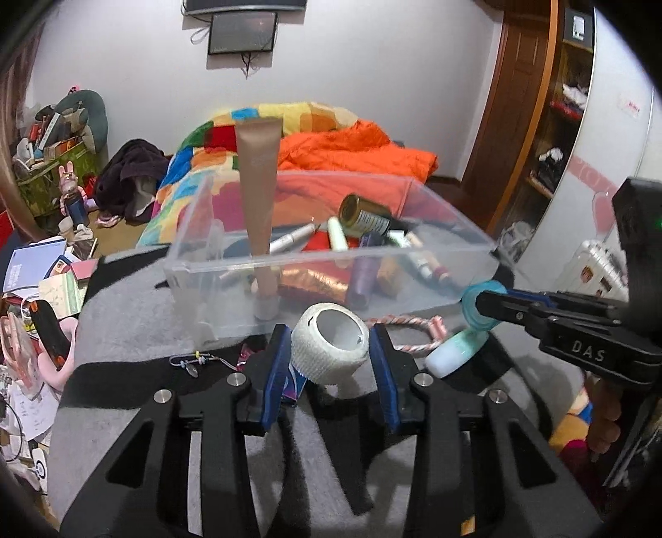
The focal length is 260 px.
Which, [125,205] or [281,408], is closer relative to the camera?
[281,408]

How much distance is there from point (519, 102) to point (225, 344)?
8.087ft

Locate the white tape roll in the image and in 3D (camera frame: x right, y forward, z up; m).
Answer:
(329,348), at (-0.001, 0.113, -0.037)

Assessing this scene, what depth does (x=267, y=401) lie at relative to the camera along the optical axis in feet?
0.235

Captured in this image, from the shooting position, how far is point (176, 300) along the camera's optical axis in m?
0.136

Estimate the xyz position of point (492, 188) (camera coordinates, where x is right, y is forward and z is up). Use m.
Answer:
(1.460, 1.880, 0.709)

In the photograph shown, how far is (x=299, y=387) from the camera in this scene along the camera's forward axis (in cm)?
14.8

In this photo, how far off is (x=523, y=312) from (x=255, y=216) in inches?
6.85

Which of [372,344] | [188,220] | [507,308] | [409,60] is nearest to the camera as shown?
[372,344]

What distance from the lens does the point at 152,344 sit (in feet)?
0.500

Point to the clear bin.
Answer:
[331, 256]

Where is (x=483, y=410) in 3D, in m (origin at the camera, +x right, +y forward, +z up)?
(0.049, 0.062, -0.046)

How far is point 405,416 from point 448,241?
233 mm

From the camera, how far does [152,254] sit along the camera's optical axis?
0.775 feet

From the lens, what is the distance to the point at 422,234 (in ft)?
0.992

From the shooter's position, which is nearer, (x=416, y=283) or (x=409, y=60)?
(x=416, y=283)

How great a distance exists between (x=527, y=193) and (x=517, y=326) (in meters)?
1.521

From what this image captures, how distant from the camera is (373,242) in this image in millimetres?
255

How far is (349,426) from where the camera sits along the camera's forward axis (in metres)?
0.136
